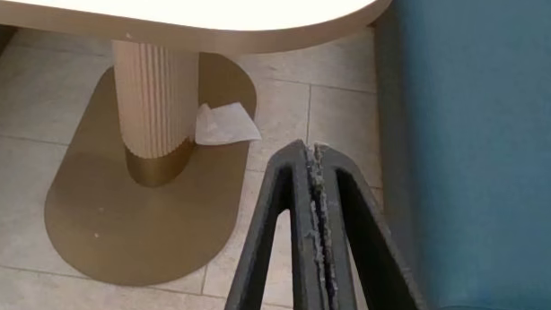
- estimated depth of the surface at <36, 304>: 992 mm
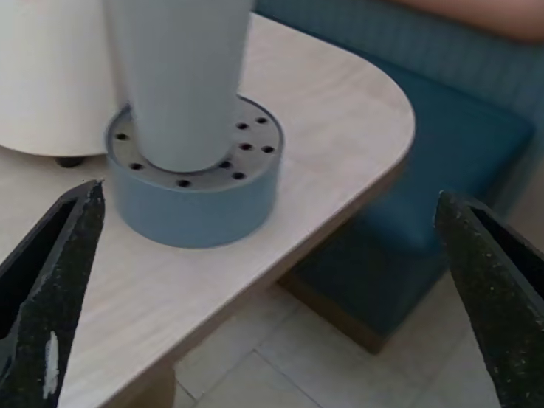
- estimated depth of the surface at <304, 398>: 1017 mm
